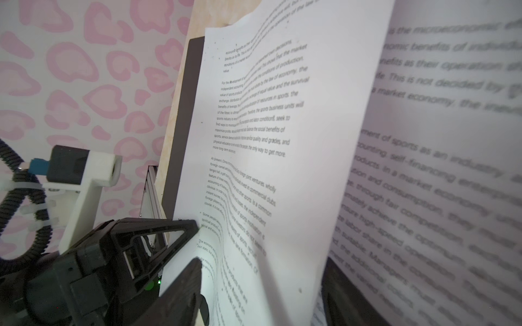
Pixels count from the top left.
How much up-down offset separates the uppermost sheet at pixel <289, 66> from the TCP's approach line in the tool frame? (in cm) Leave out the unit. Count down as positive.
-8.7
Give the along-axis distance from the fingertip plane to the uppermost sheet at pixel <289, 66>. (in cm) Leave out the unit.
5.7
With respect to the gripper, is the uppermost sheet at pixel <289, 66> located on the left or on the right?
right
